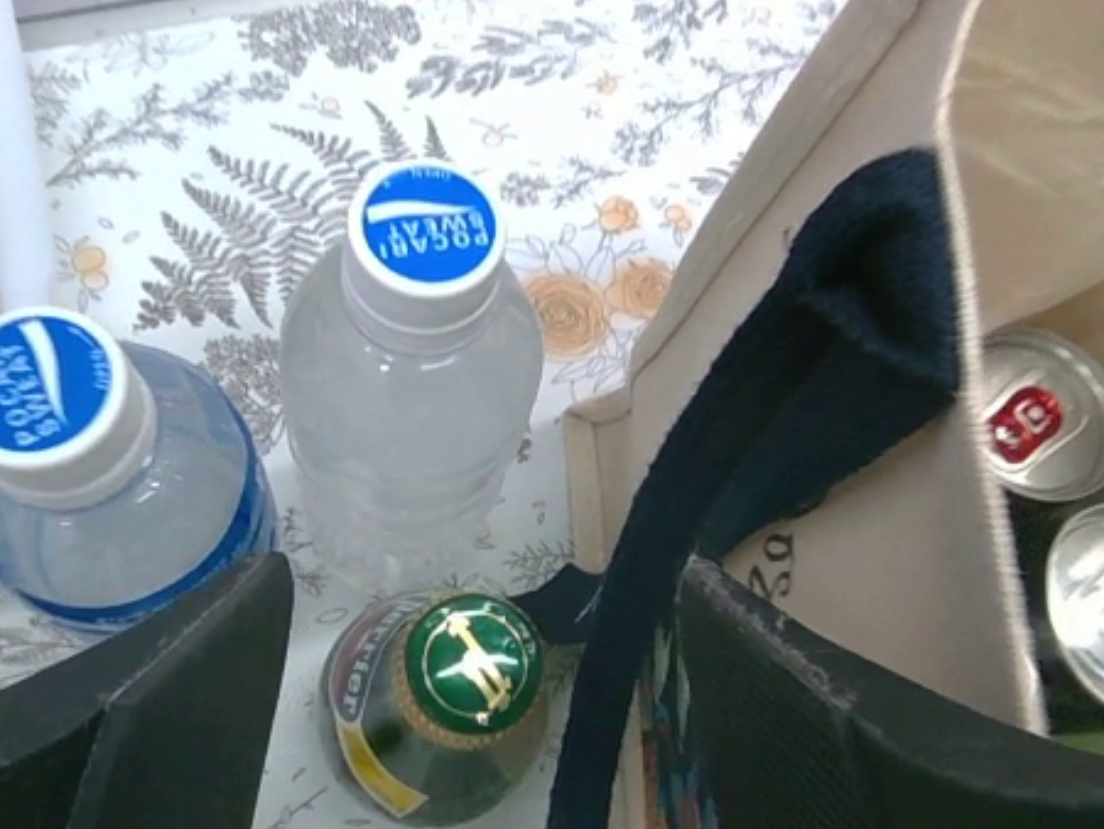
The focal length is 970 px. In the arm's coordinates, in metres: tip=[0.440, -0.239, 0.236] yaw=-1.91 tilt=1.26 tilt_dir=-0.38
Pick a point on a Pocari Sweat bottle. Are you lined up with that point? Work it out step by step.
Pocari Sweat bottle: at (104, 472)
Spot straight below the gripper: (457, 615)
Gap right in the image ≈ -0.063 m
Gap up in the image ≈ 0.021 m
Image right, in the arm's axes = (cos(yaw), sin(yaw)) = (cos(-1.91), sin(-1.91)) = (-0.333, -0.943)
Image up, in the arm's axes = (-sin(yaw), cos(yaw)) = (0.943, -0.333)
Move = gap right × image right + gap up × image up = -0.063 × (-0.333, -0.943) + 0.021 × (0.943, -0.333) = (0.041, 0.052) m
Goal = tip + move = (0.440, -0.239) + (0.041, 0.052) = (0.481, -0.187) m
Distance to move = √(0.041² + 0.052²) = 0.066 m
Lined up (within 0.02 m)? 0.066 ≥ 0.02, so no
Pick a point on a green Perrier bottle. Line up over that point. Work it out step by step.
Green Perrier bottle: at (437, 712)
Spot straight below the gripper: (457, 615)
Gap right in the image ≈ -0.003 m
Gap up in the image ≈ -0.016 m
Image right, in the arm's axes = (cos(yaw), sin(yaw)) = (cos(-1.91), sin(-1.91)) = (-0.333, -0.943)
Image up, in the arm's axes = (-sin(yaw), cos(yaw)) = (0.943, -0.333)
Move = gap right × image right + gap up × image up = -0.003 × (-0.333, -0.943) + (-0.016) × (0.943, -0.333) = (-0.014, 0.008) m
Goal = tip + move = (0.440, -0.239) + (-0.014, 0.008) = (0.426, -0.231) m
Distance to move = √((-0.014)² + 0.008²) = 0.016 m
Lined up before moving (within 0.02 m)? 0.016 < 0.02, so yes
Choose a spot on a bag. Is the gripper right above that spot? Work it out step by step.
Bag: at (1036, 123)
Spot straight below the gripper: (457, 615)
Gap right in the image ≈ 0.106 m
Gap up in the image ≈ 0.091 m
Image right, in the arm's axes = (cos(yaw), sin(yaw)) = (cos(-1.91), sin(-1.91)) = (-0.333, -0.943)
Image up, in the arm's axes = (-sin(yaw), cos(yaw)) = (0.943, -0.333)
Move = gap right × image right + gap up × image up = 0.106 × (-0.333, -0.943) + 0.091 × (0.943, -0.333) = (0.051, -0.130) m
Goal = tip + move = (0.440, -0.239) + (0.051, -0.130) = (0.491, -0.369) m
Distance to move = √(0.051² + (-0.130)²) = 0.140 m
Lined up (within 0.02 m)? 0.140 ≥ 0.02, so no
